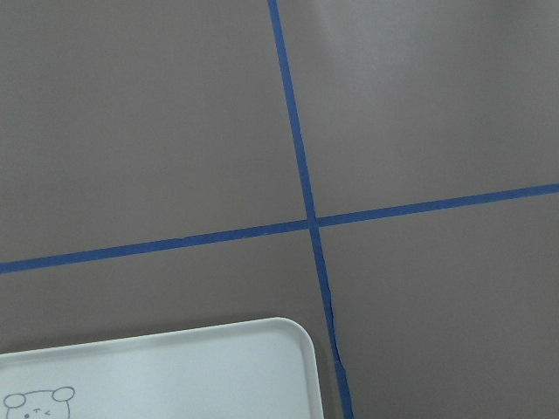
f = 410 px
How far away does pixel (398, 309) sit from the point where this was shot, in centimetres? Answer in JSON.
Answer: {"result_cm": 40.6}
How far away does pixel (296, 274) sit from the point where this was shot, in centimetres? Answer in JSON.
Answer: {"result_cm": 40.5}
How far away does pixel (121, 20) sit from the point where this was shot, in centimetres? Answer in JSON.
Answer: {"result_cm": 45.3}
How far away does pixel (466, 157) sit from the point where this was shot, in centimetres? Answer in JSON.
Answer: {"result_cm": 45.2}
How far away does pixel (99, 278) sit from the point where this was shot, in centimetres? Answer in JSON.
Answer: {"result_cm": 38.8}
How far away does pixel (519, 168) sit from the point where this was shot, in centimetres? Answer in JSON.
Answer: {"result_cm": 45.4}
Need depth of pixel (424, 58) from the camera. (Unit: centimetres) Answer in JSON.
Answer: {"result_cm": 47.6}
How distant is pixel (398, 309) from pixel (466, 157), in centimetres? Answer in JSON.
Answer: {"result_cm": 18.7}
